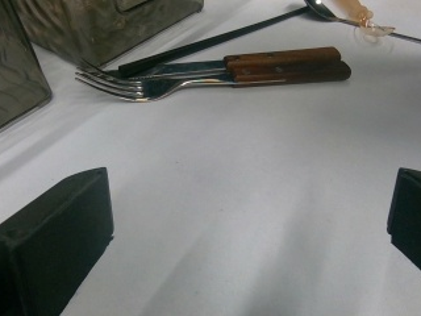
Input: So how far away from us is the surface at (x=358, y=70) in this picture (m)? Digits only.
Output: 0.243
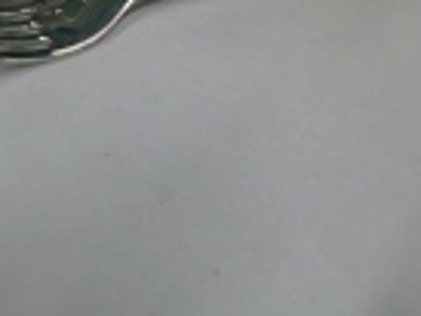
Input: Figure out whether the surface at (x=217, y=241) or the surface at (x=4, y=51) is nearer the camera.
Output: surface at (x=217, y=241)
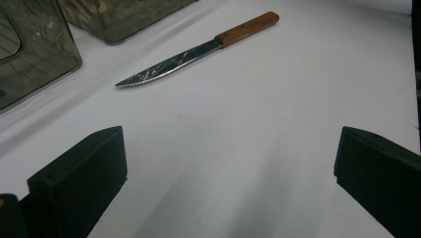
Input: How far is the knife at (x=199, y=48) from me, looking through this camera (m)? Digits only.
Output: 0.207
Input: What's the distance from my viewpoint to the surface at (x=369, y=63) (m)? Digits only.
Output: 0.237
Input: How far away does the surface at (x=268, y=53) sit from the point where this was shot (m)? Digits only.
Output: 0.226
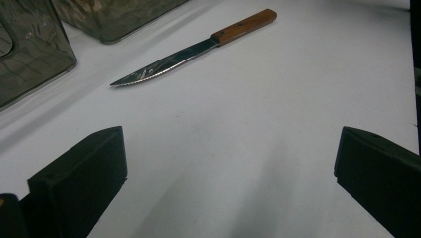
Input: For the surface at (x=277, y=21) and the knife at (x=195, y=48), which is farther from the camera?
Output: surface at (x=277, y=21)
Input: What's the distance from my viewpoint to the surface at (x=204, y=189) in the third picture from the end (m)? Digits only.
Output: 0.159
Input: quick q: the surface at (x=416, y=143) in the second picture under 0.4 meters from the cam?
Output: yes
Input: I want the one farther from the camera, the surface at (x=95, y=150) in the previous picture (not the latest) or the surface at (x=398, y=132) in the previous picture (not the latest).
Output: surface at (x=398, y=132) in the previous picture (not the latest)
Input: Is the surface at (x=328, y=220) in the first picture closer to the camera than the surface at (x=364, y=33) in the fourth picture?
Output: yes
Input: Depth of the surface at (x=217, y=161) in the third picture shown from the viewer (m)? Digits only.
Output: 0.142
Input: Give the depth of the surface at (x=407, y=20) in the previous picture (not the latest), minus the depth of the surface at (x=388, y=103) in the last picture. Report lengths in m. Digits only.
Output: 0.123
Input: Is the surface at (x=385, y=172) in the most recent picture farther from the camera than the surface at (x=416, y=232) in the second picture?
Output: no
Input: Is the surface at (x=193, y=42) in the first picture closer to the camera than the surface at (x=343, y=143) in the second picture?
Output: no
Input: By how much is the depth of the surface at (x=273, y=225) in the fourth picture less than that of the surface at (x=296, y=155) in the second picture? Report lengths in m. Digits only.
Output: 0.048
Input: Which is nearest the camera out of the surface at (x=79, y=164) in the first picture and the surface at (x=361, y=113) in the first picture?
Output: surface at (x=79, y=164) in the first picture
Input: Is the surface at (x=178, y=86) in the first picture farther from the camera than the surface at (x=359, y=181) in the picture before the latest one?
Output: yes
